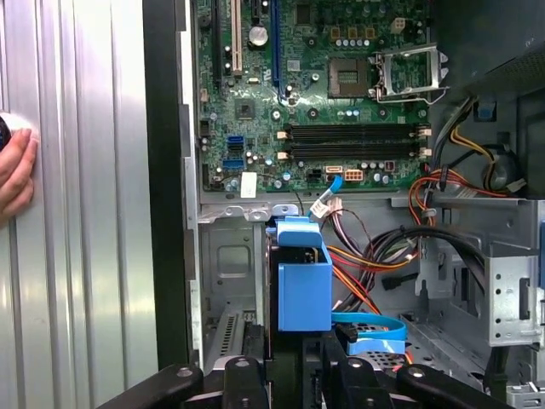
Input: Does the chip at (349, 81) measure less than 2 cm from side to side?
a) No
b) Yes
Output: a
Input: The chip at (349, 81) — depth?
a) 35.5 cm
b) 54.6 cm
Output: a
